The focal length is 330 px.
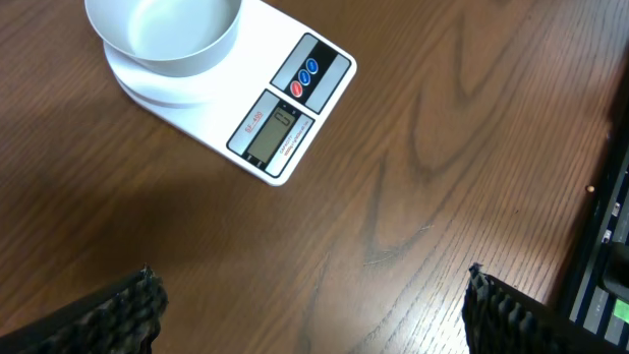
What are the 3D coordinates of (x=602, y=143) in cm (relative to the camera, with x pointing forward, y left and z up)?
(34.1, -30.3, 3.5)

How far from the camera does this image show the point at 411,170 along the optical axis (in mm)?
322

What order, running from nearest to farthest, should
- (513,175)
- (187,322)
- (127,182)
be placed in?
(187,322) → (127,182) → (513,175)

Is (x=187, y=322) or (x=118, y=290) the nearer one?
(x=118, y=290)

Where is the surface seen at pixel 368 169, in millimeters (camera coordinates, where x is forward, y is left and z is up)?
(319, -52, 7)

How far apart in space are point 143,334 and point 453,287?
277mm

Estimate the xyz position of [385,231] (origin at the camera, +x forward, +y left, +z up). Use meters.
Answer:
(0.306, -0.065, -0.050)

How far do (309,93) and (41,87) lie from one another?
0.849ft

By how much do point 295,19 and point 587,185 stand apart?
339 millimetres

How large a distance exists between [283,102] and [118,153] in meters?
0.160

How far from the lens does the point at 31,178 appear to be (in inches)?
11.65

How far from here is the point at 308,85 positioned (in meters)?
0.317

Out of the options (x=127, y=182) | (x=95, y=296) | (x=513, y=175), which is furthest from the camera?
(x=513, y=175)

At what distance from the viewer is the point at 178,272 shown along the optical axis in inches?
11.27

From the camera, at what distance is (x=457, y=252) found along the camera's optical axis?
0.306 m

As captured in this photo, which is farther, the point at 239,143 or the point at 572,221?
the point at 572,221

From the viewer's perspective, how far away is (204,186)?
305mm

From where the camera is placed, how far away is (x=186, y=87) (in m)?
0.287

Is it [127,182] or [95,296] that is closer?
[95,296]

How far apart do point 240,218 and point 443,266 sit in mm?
190

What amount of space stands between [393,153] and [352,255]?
0.107 meters

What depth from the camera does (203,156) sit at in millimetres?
311

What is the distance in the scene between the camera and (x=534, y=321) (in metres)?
0.070
